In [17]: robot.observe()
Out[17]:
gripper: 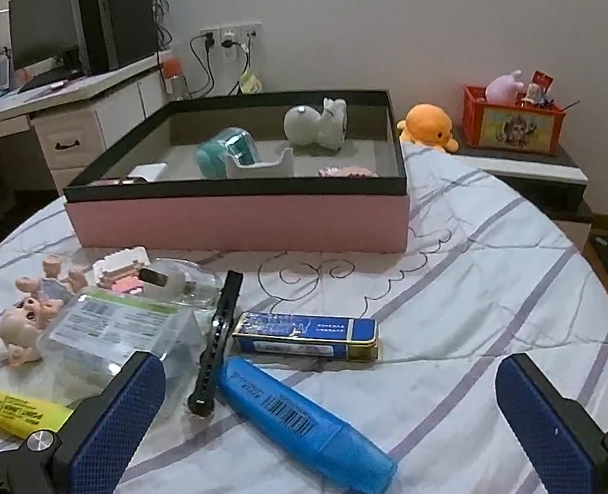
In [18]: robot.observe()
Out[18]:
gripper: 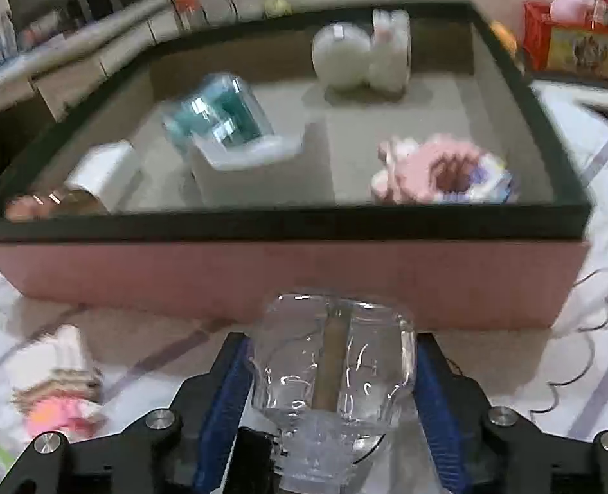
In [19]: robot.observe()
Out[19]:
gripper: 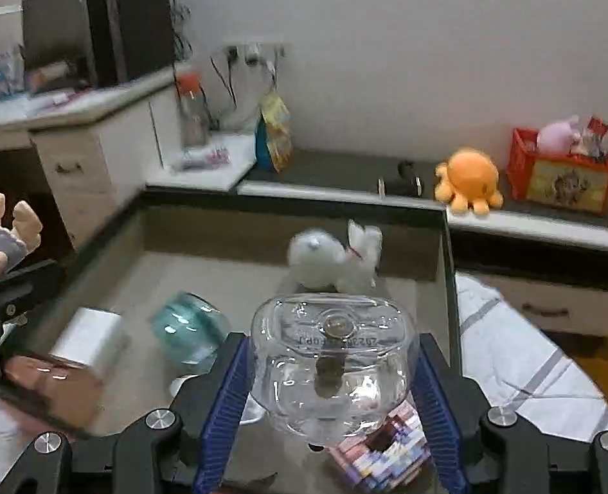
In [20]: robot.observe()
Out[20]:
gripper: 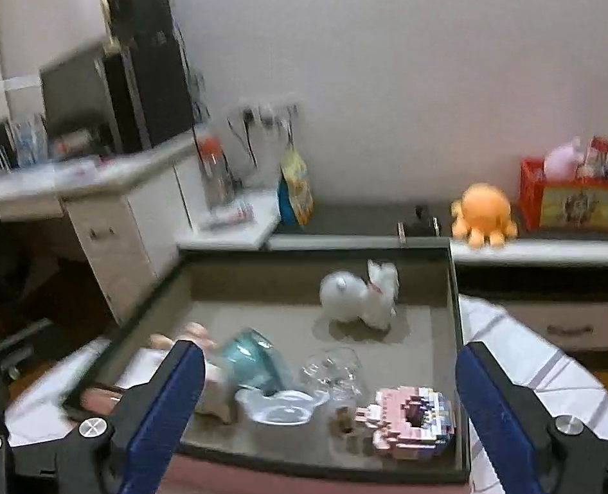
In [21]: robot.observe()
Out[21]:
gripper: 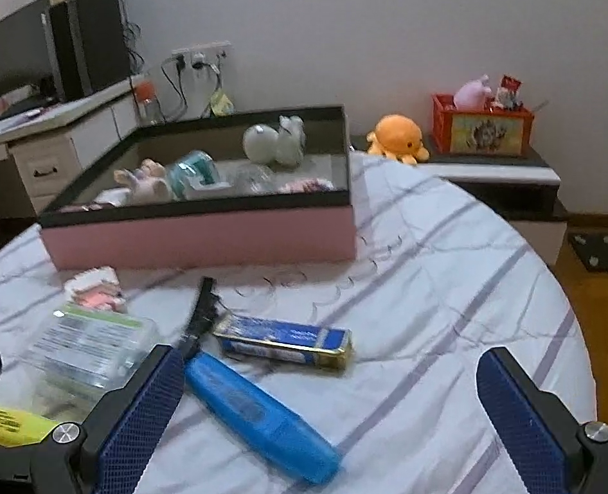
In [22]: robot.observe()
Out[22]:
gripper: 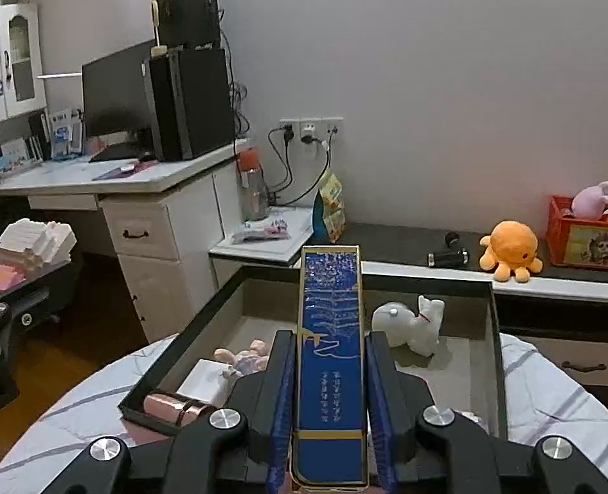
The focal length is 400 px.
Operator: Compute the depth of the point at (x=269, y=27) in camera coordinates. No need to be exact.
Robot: 1.27 metres
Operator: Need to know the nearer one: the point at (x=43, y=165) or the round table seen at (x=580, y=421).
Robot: the round table seen at (x=580, y=421)
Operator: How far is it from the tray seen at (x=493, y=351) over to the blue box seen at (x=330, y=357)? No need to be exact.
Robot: 0.25 metres
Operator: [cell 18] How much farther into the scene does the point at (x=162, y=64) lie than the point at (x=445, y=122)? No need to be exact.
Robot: 0.09 metres
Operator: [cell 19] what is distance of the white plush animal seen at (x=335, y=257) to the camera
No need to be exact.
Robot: 0.28 metres
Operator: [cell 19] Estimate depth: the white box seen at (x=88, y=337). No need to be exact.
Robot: 0.24 metres
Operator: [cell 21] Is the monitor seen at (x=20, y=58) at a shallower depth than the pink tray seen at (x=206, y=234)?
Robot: no
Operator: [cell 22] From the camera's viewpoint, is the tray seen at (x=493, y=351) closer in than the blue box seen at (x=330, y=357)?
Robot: no
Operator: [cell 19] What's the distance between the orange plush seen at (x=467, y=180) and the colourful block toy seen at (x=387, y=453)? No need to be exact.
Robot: 0.90 metres
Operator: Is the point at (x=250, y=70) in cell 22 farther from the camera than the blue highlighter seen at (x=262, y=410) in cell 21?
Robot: yes
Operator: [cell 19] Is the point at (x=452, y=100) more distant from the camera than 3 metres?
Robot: no
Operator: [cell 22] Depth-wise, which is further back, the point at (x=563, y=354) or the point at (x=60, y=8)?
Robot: the point at (x=60, y=8)
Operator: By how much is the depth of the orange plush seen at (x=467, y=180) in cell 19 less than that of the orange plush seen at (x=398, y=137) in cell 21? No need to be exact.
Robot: 0.18 metres
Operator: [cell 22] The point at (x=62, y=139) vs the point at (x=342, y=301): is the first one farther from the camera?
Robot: yes
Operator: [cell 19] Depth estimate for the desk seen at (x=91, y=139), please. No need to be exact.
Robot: 0.92 metres
